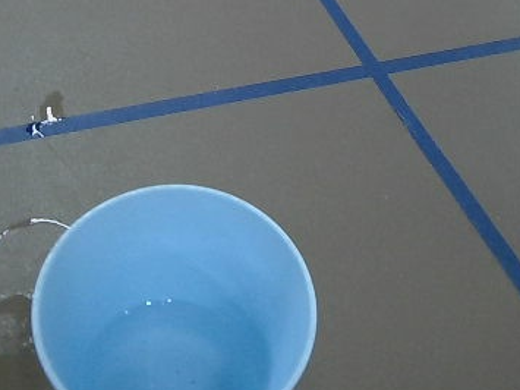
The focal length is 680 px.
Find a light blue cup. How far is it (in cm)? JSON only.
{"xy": [173, 302], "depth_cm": 24.6}
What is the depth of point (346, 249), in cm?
29.9
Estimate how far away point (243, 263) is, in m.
0.218
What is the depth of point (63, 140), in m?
0.325
